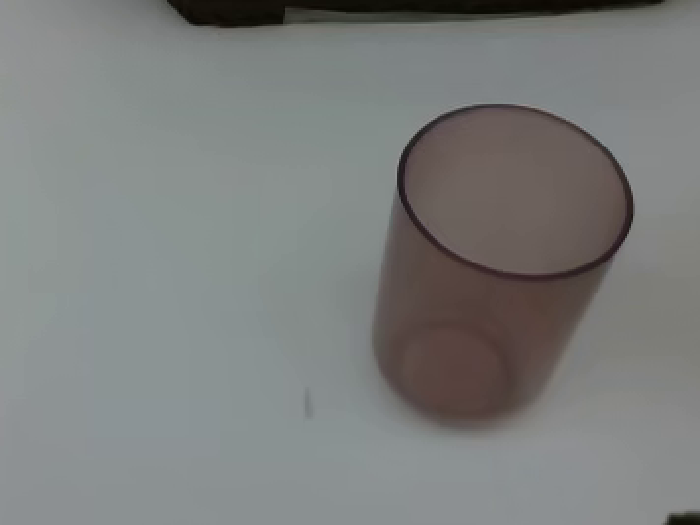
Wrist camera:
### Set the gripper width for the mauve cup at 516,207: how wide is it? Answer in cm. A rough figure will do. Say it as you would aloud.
Six centimetres.

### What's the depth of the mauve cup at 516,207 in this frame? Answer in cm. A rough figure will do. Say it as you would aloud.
Thirty-nine centimetres.

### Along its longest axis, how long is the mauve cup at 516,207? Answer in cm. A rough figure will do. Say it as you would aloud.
Ten centimetres.

